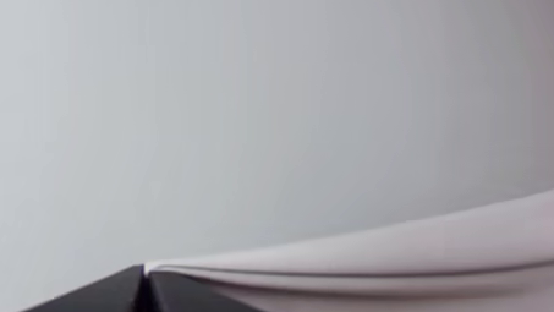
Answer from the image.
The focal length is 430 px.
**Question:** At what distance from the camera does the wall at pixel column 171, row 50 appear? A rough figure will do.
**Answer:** Estimated at 46cm.

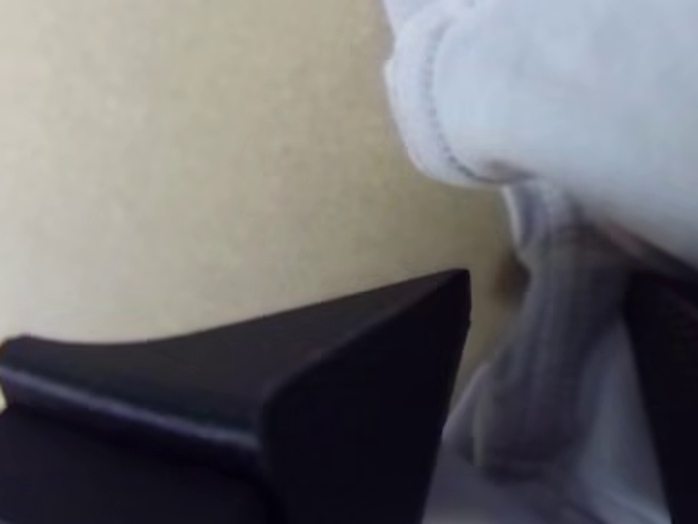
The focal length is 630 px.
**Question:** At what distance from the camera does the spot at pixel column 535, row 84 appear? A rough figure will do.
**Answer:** Estimated at 10cm.

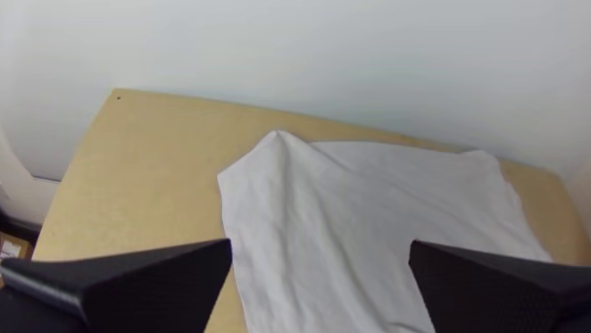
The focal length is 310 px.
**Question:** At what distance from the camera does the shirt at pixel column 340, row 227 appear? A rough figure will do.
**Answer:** Estimated at 44cm.

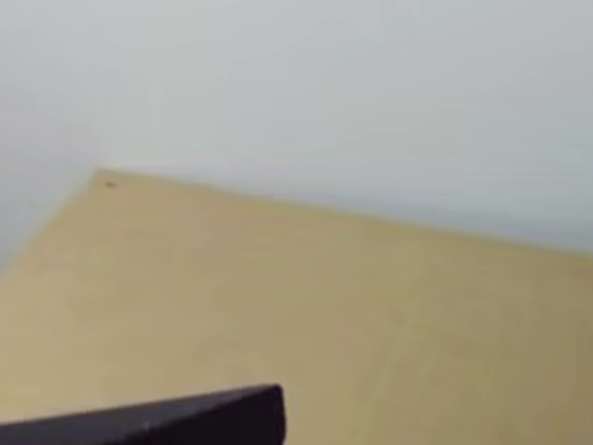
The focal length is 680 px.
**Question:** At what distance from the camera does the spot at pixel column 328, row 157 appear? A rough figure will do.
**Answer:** Estimated at 57cm.

